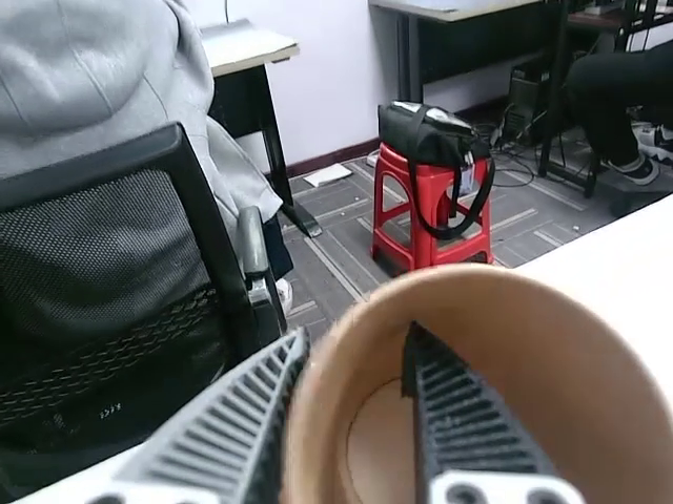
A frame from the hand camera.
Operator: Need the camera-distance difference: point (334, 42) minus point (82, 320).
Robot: ~4.9 feet
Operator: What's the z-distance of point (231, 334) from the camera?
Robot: ~2.0 feet
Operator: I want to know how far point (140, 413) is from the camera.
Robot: ~2.1 feet
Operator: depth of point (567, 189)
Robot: ~6.0 feet
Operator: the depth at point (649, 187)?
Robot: ~5.5 feet
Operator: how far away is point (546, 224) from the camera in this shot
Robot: ~5.5 feet
